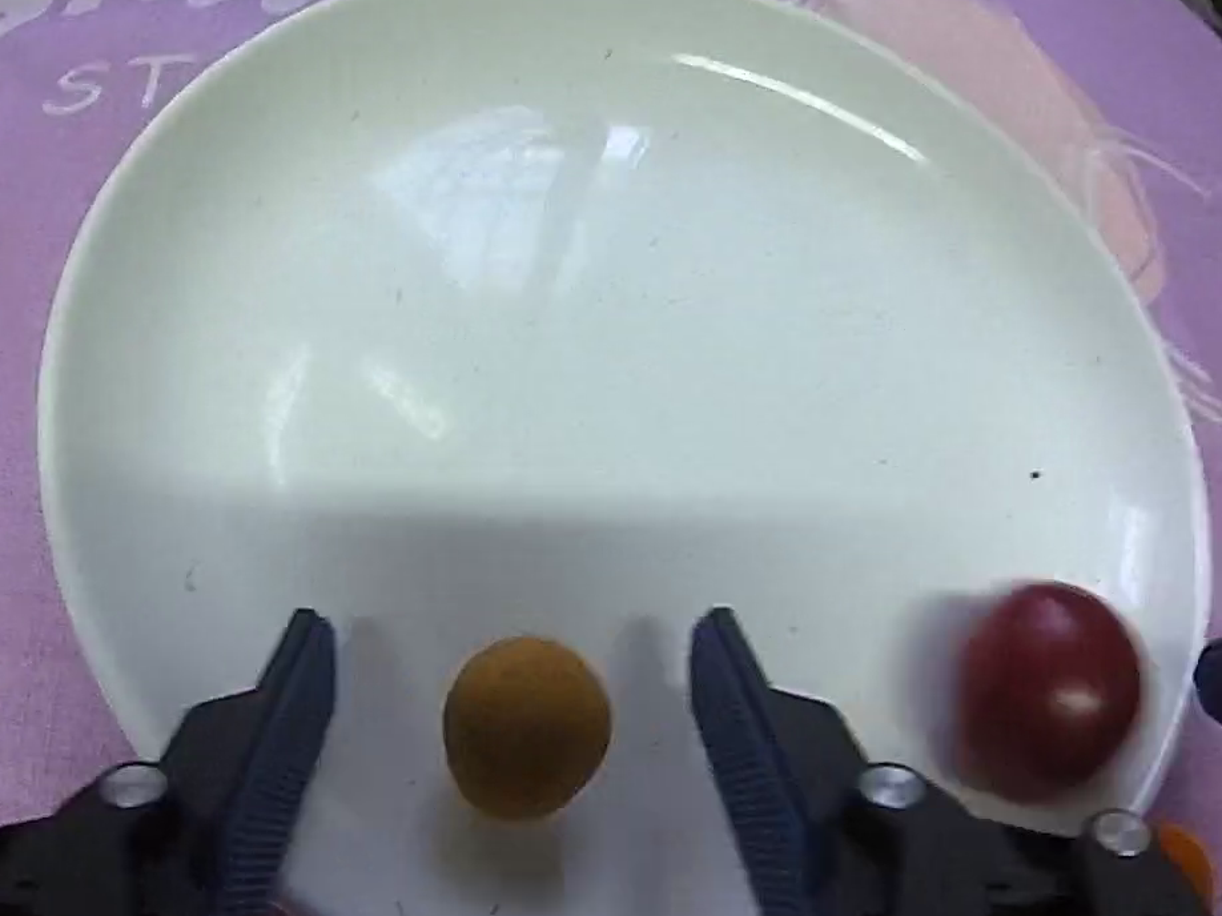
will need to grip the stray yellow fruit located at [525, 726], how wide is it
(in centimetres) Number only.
2.4
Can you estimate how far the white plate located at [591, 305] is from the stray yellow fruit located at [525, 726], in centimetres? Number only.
10.1
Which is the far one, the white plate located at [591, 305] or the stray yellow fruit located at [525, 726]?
white plate
